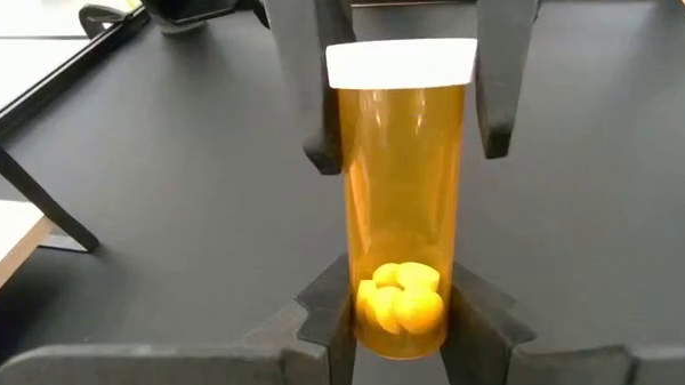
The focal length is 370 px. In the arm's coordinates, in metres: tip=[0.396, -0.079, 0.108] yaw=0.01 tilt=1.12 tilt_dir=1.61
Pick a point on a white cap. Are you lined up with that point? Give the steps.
White cap: at (420, 63)
Where the gripper would land if it went straight down: (391, 274)
Offset right in the image ≈ 0.005 m
Offset up in the image ≈ -0.003 m
Image right, in the arm's axes = (cos(yaw), sin(yaw)) = (cos(0.01), sin(0.01)) = (1.000, 0.010)
Image up, in the arm's axes = (-sin(yaw), cos(yaw)) = (-0.010, 1.000)
Move = offset right × image right + offset up × image up = 0.005 × (1.000, 0.010) + (-0.003) × (-0.010, 1.000) = (0.005, -0.003) m
Target = tip + move = (0.396, -0.079) + (0.005, -0.003) = (0.401, -0.082) m
Distance to move = √(0.005² + (-0.003)²) = 0.006 m
Lined up (within 0.02 m)? 0.006 < 0.02, so yes
